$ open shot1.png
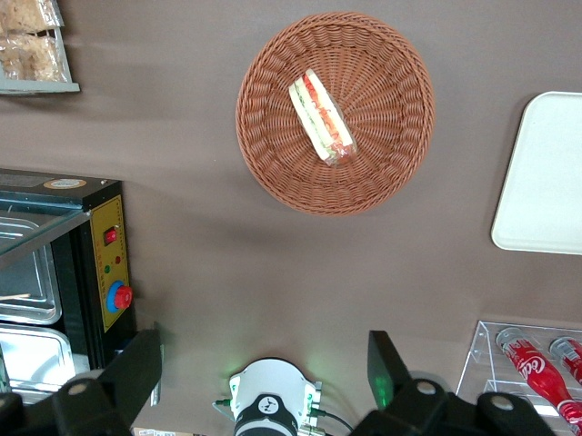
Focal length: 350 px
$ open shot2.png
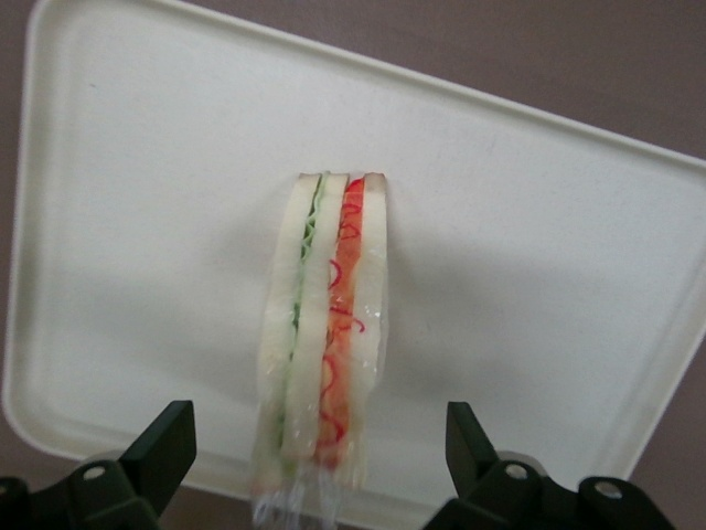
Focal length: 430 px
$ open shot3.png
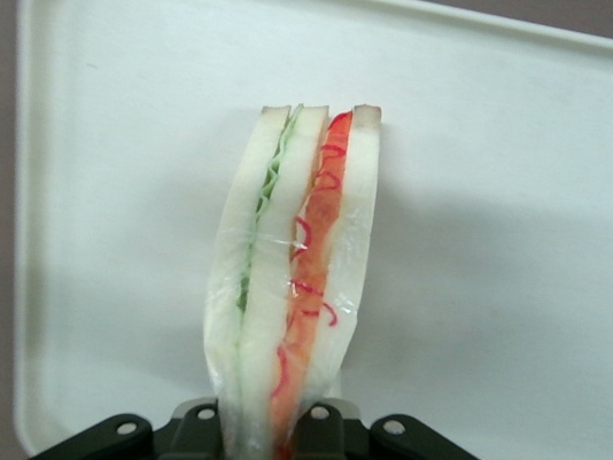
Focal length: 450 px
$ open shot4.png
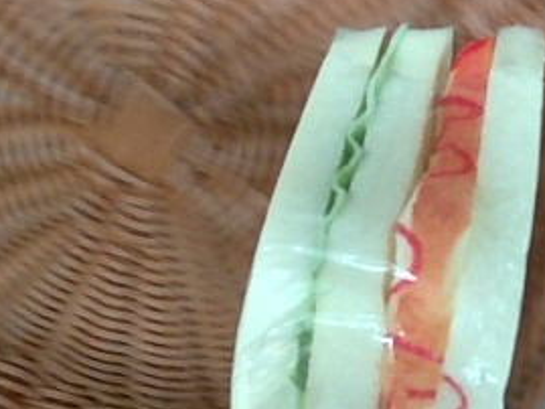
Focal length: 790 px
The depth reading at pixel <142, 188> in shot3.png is 21.1 cm.
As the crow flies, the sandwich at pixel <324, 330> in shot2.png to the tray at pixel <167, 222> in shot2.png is 12.2 cm.
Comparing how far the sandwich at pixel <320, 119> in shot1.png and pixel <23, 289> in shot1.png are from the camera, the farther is pixel <23, 289> in shot1.png.
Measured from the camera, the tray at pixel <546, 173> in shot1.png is 58.3 cm away.
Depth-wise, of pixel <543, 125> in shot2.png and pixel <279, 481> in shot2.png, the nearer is pixel <279, 481> in shot2.png.
